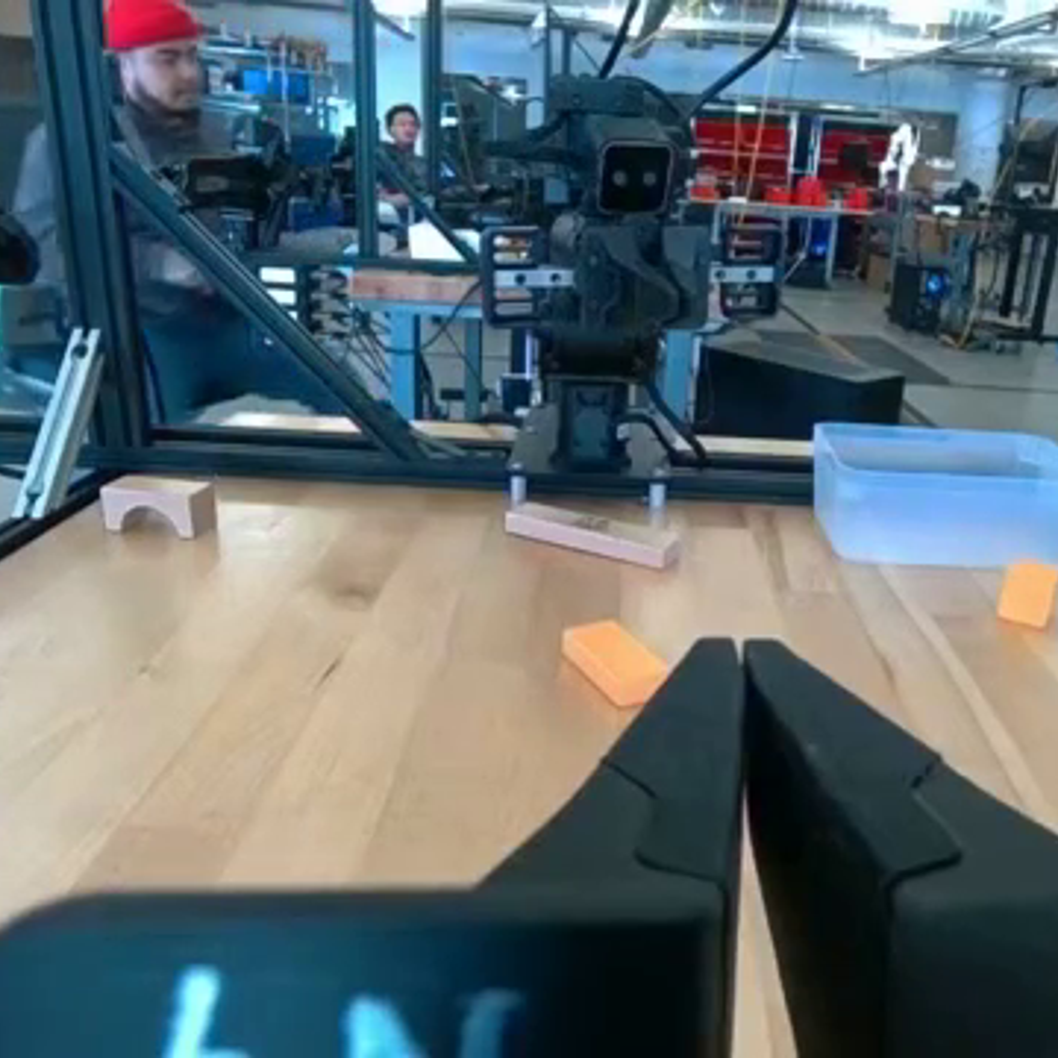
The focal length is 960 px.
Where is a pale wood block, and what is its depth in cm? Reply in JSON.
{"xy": [174, 498], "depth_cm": 62.9}
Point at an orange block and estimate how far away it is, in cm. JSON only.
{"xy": [603, 650], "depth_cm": 50.3}
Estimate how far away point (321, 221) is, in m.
2.32
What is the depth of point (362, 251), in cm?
220.6
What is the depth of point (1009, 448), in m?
0.76
